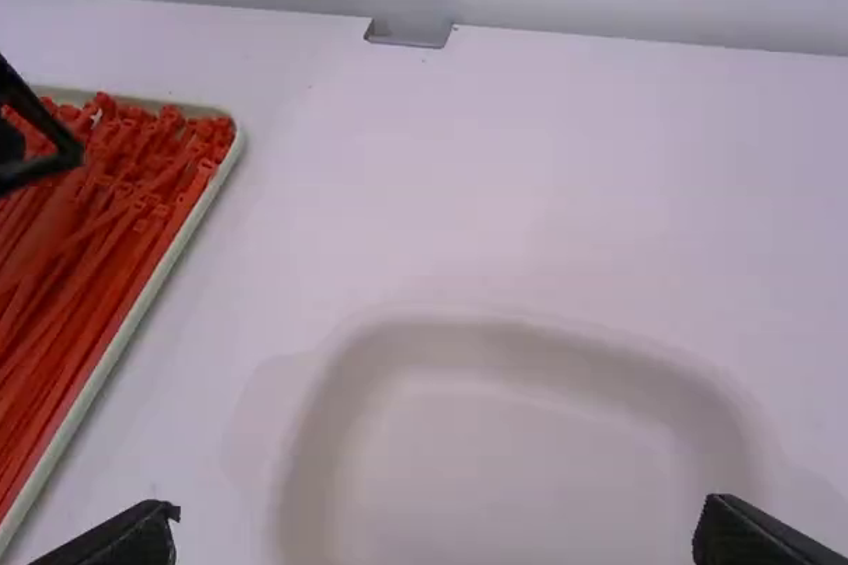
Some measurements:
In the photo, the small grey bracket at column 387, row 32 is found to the left of the gripper.
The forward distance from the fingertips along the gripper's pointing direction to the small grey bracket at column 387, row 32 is 16.4 in.
